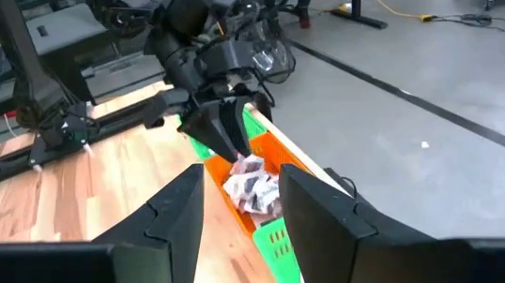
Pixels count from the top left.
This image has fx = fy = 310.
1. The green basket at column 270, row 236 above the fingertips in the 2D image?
no
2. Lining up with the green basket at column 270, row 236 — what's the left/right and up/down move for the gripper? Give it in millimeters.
right 49, down 183
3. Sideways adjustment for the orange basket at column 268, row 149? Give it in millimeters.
right 69
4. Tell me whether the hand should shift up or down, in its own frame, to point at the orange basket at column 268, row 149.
down
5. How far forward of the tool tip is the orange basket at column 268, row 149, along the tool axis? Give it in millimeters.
330
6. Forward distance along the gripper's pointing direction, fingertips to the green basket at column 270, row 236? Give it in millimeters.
177
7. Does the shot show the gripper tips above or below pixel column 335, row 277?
above
